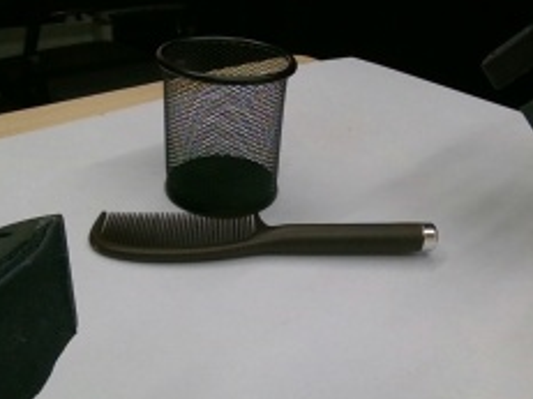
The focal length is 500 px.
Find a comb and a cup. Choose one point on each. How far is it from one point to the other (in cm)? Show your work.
Comb: pixel (132, 236), depth ≈ 31.3 cm
Cup: pixel (227, 169), depth ≈ 32.8 cm
Difference in the image plane ≈ 7.2 cm
Depth difference = 32.8 - 31.3 = 1.5 cm
Total distance = sqrt(difference in the image plane^2 + depth difference^2) = sqrt(7.2^2 + 1.5^2) = 7.4 cm
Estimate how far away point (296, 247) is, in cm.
31.6
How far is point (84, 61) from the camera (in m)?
1.240
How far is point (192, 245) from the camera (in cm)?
30.7
